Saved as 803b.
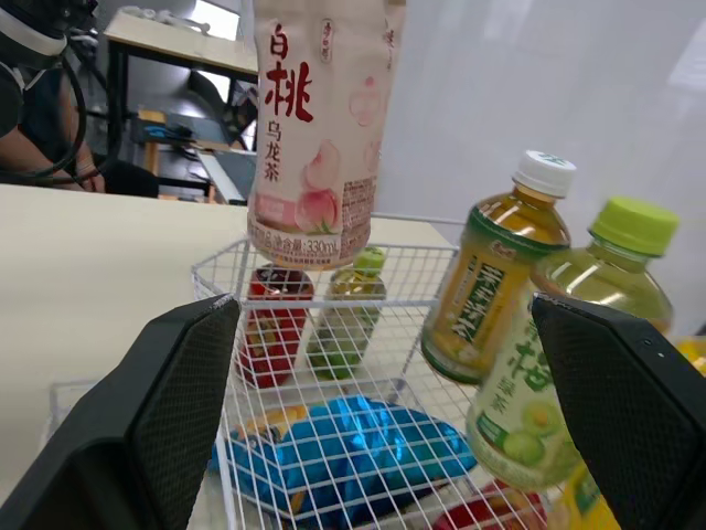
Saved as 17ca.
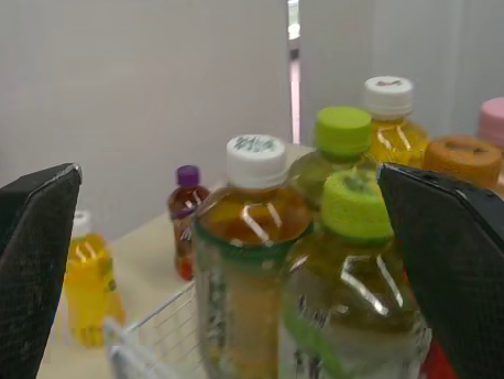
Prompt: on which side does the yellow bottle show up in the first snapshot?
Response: Right.

